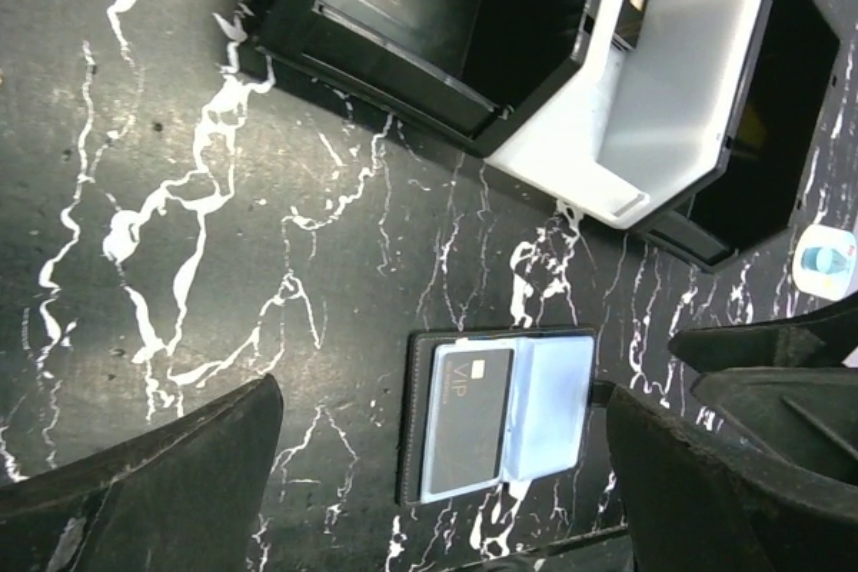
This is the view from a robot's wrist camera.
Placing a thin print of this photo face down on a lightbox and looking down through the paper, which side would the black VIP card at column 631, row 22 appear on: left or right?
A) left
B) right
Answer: A
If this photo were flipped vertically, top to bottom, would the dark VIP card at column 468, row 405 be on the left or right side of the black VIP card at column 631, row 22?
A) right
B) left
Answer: B
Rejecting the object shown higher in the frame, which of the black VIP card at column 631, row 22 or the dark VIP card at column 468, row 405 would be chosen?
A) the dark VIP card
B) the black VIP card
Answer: A
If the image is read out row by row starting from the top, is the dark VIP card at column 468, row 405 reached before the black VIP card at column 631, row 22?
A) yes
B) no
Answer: B
